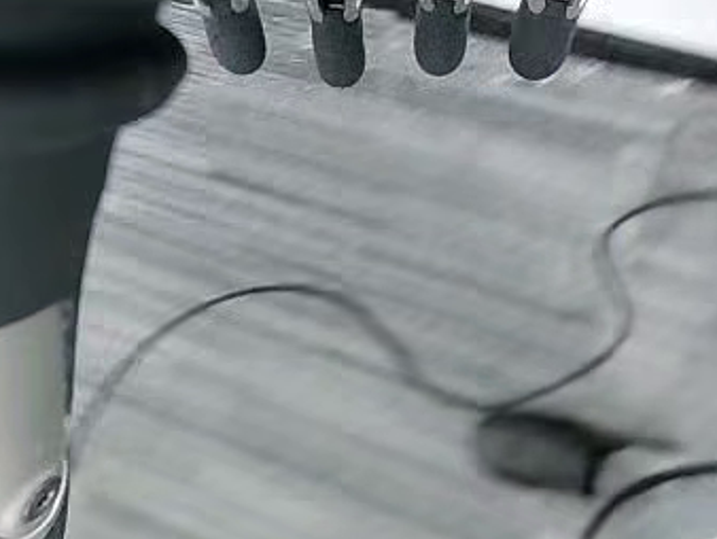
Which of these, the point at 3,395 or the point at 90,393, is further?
the point at 90,393

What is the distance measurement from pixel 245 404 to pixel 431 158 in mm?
318

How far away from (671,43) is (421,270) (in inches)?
11.72

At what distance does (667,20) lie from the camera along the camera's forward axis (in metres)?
0.559

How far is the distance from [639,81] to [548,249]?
17.0 centimetres

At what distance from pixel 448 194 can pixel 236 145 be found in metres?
0.231

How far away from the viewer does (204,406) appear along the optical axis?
0.718 m

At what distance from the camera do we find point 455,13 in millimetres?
168

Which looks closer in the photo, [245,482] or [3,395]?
[3,395]

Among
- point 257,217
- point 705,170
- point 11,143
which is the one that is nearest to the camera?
point 11,143

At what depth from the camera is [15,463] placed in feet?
0.250

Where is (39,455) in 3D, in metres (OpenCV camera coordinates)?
(-0.038, 0.022, 0.080)

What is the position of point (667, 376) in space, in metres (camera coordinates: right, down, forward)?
(0.267, 0.092, 0.617)

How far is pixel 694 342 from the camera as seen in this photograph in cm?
61.2

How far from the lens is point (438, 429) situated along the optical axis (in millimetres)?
663

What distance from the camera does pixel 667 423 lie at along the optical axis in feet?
2.027

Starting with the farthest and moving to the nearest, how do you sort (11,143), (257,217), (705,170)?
(257,217) > (705,170) > (11,143)

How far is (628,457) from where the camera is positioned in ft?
2.050

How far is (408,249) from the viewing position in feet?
2.182

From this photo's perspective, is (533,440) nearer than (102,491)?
Yes

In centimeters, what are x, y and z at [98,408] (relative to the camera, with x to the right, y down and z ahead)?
(-29.2, 15.6, 74.6)

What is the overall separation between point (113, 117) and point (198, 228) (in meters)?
0.670

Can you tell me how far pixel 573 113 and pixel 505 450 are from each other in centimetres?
31.8
